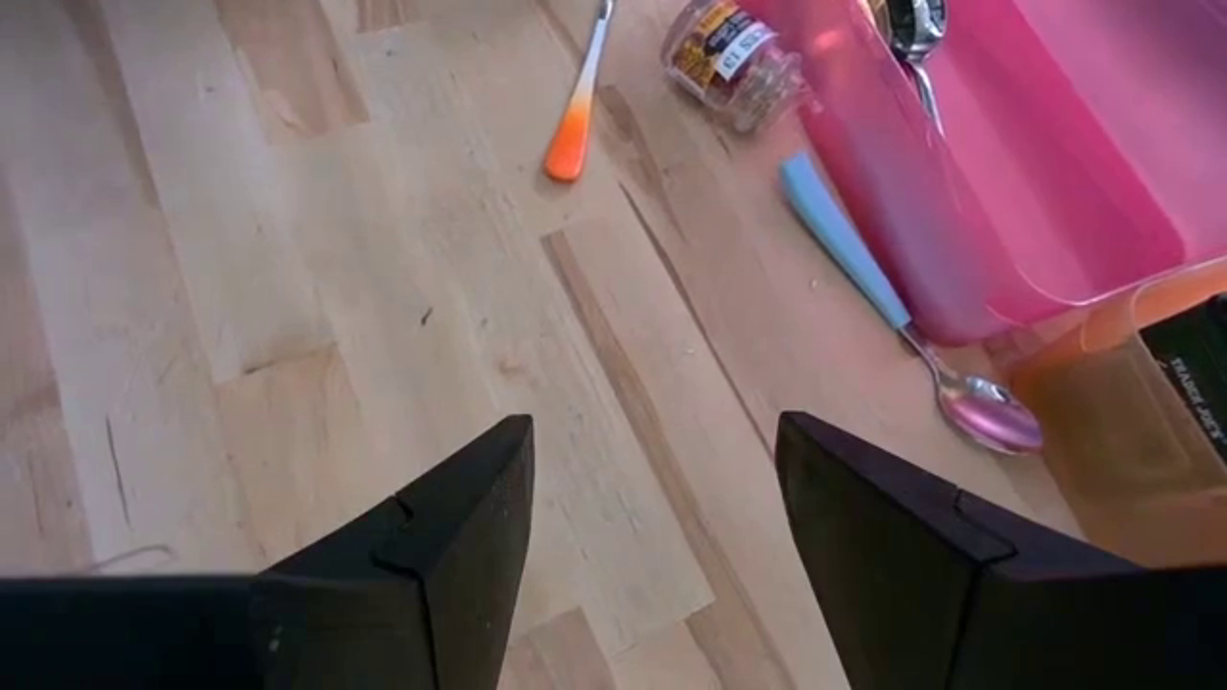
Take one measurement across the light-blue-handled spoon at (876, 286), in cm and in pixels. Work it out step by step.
Actual size ≈ 14.8 cm
Edge pixels: (782, 176), (1021, 454)
Size in pixels = √((1021 − 782)² + (454 − 176)²) = 367 px
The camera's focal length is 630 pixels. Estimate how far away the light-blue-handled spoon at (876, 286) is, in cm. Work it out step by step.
Distance = focal length × actual size / size in pixels = 630 × 14.8 / 367 = 25.4 cm
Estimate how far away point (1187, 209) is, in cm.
31.6
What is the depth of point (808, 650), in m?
0.22
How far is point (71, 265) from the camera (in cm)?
22.9
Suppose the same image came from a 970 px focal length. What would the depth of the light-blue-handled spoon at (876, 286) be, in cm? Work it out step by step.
Distance = focal length × actual size / size in pixels = 970 × 14.8 / 367 = 39.1 cm
